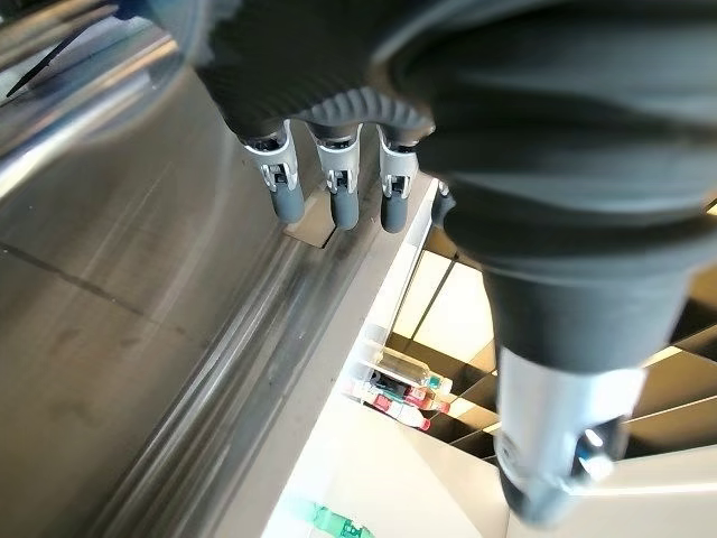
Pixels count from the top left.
Prompt: which of the spot at pixel (x=134, y=389) and the spot at pixel (x=394, y=192) does the camera see from farther away
Response: Farther: the spot at pixel (x=134, y=389)

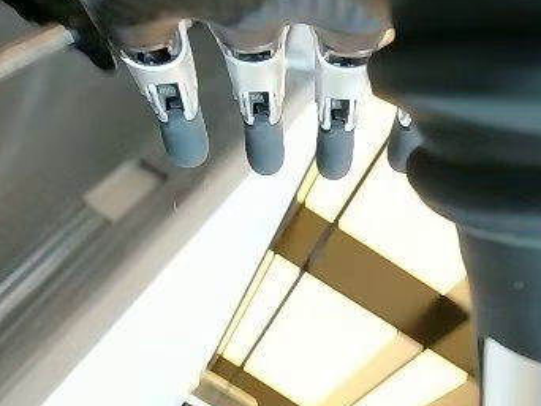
Prompt: which of the spot at pixel (x=470, y=263) and the spot at pixel (x=22, y=373) does the camera see from farther away
Response: Farther: the spot at pixel (x=22, y=373)

